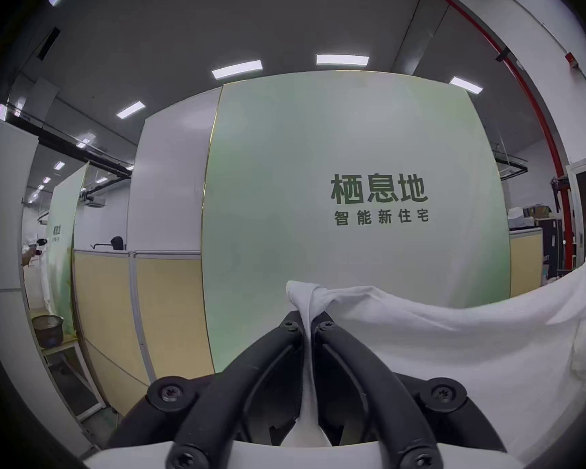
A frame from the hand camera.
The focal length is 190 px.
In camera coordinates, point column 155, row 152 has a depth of 27.4 inches.
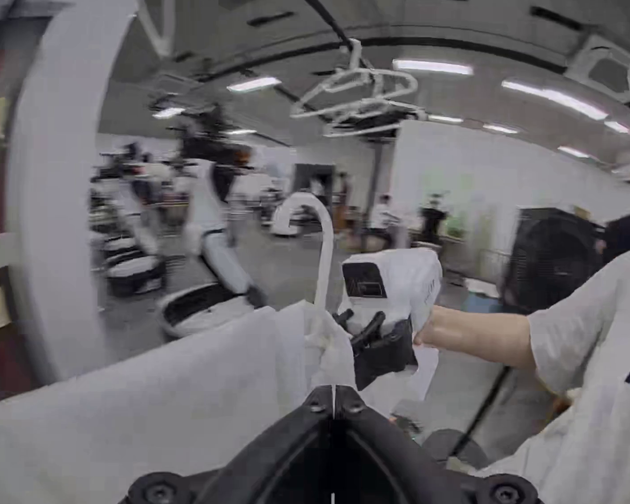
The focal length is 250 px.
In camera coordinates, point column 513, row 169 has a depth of 134.9 inches.
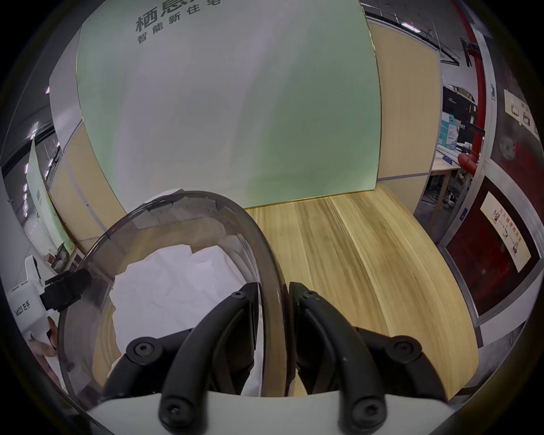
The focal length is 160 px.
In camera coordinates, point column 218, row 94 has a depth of 14.0 inches.
